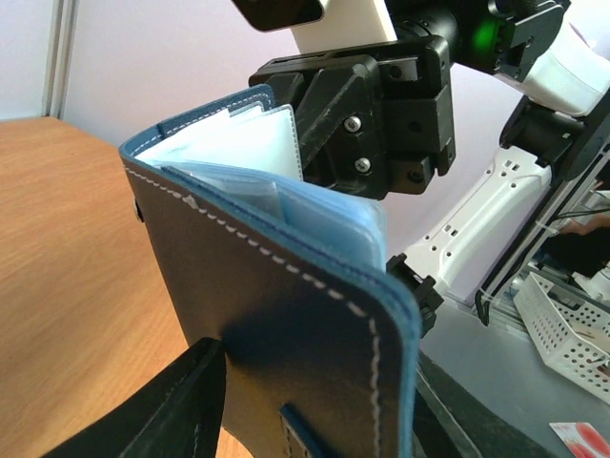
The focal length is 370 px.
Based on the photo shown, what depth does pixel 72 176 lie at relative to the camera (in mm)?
618

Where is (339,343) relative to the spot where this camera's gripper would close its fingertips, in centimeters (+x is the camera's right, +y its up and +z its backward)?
(0.5, 1.6, 4.0)

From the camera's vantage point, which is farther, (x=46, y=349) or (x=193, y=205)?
(x=46, y=349)

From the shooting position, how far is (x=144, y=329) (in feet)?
1.364

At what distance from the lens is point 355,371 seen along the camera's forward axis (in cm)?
5.6

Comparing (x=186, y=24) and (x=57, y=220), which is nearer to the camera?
(x=57, y=220)

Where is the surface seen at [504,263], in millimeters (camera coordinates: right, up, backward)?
(408, -76, -747)

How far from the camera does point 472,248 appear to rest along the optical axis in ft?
1.445

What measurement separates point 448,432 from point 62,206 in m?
0.612

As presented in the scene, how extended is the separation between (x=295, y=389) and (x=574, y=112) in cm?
44.4

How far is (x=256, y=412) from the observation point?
0.320ft

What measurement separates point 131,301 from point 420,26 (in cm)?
41.1

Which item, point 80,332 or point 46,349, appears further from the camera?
point 80,332

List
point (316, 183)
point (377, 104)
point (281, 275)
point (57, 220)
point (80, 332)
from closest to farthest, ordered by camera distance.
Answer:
1. point (281, 275)
2. point (377, 104)
3. point (316, 183)
4. point (80, 332)
5. point (57, 220)

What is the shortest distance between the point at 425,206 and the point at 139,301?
55.3 centimetres

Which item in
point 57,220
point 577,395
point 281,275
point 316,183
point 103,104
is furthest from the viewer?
point 103,104

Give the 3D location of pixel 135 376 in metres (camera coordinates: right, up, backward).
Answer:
(-0.163, -0.147, -0.364)

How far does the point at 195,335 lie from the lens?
0.352ft

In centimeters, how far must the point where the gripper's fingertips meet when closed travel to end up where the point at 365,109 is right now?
10.8

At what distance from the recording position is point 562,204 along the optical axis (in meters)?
0.683

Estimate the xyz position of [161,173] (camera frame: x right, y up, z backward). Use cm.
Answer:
(-2.9, 1.1, -7.7)

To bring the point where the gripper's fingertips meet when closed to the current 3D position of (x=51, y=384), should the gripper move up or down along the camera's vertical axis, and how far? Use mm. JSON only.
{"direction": "down", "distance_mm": 105}

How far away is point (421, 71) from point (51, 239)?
49.8 centimetres

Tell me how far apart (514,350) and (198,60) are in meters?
0.819

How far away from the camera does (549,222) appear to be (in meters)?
0.698

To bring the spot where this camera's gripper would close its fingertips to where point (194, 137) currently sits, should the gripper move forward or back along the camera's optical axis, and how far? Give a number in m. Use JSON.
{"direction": "forward", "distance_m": 0.020}

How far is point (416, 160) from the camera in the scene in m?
0.174
